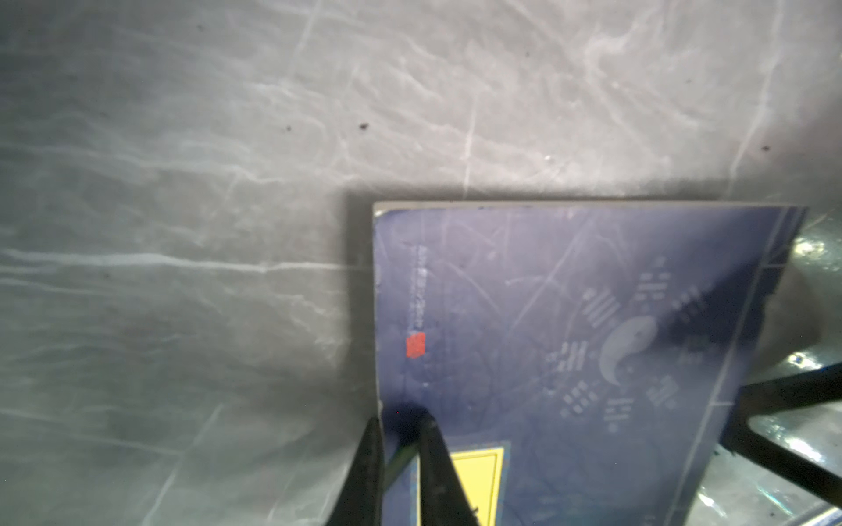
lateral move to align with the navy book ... 0.044m right
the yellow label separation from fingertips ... 0.023m
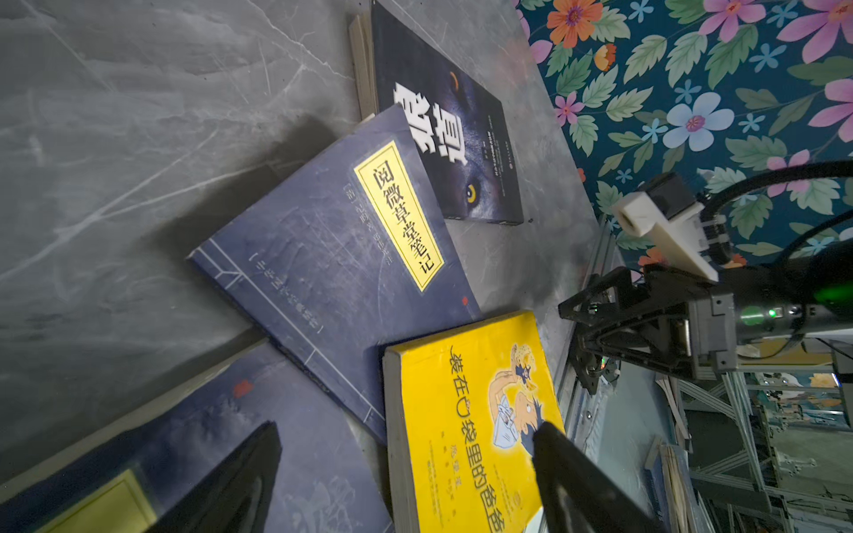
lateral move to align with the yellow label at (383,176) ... 0.018m left
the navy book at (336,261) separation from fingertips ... 0.098m
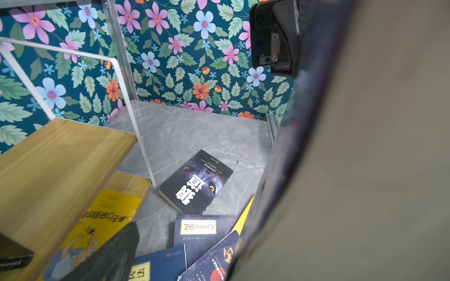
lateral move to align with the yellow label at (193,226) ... 0.062m left
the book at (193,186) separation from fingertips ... 0.416m
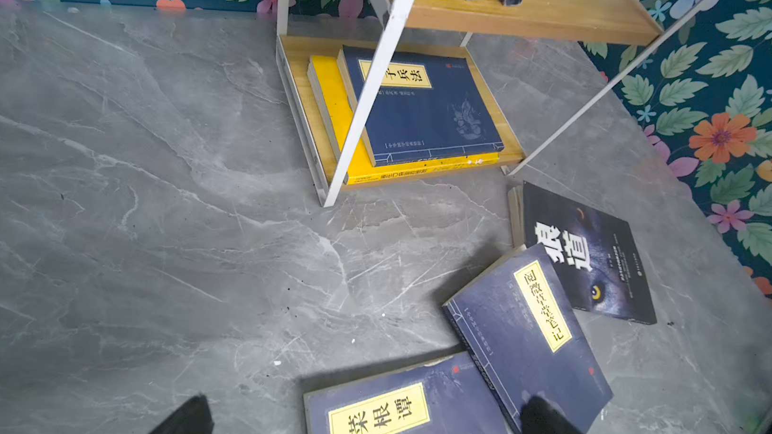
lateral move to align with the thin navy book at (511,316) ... 0.150m right
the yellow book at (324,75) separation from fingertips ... 0.325m
